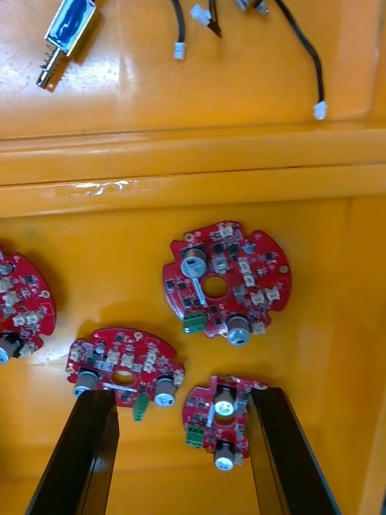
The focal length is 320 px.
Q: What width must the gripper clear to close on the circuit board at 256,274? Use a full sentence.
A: The breadth of the circuit board at 256,274 is about 9 cm.
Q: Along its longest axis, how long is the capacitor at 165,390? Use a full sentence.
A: The actual length of the capacitor at 165,390 is close to 2 cm.
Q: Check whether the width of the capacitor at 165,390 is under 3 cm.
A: Yes.
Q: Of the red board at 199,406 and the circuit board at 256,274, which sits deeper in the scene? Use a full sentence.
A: Out of the red board at 199,406 and the circuit board at 256,274, the one further from the camera is the red board.
